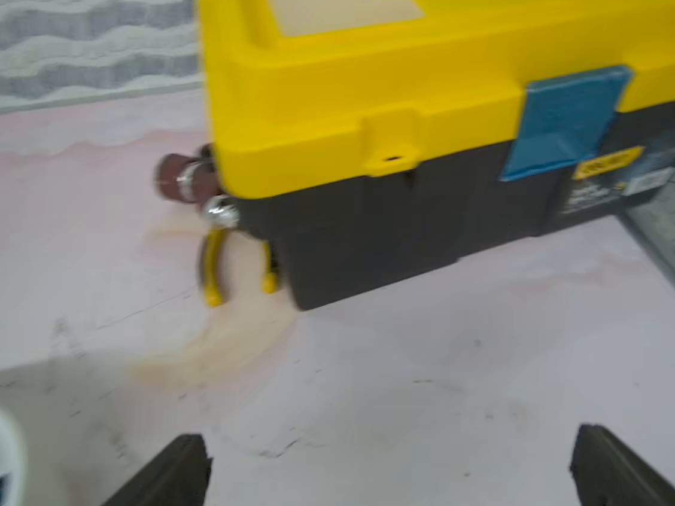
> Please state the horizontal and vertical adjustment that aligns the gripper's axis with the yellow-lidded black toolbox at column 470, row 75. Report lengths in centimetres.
To line the gripper up with the yellow-lidded black toolbox at column 470, row 75 in its own frame, it should move 3.8 centimetres right and 6.0 centimetres up.
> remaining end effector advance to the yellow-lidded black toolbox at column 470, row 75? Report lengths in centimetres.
13.6 centimetres forward.
